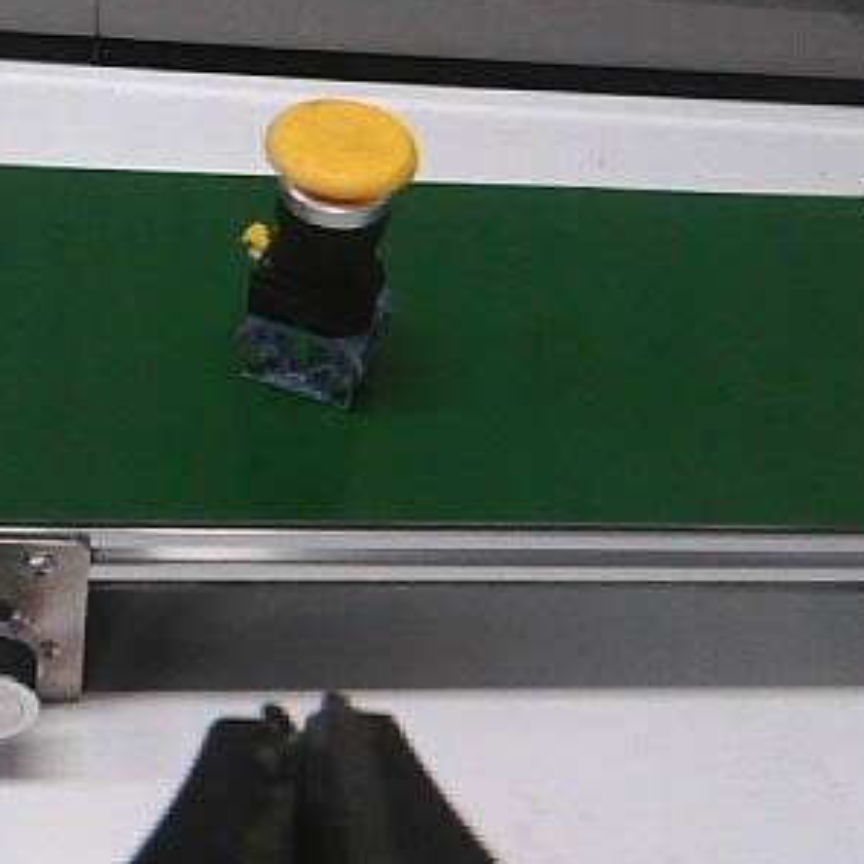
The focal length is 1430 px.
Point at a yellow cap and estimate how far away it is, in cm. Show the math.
Location: (345, 153)
Opposite edges: (267, 151), (415, 151)
Size in pixels = 415 - 267 = 148 px
True size: about 3.6 cm
Distance = focal length * true size / size in pixels = 1430 * 3.6 / 148 = 34.8 cm
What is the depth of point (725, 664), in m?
0.436
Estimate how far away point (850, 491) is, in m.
0.392
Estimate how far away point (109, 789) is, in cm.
38.2
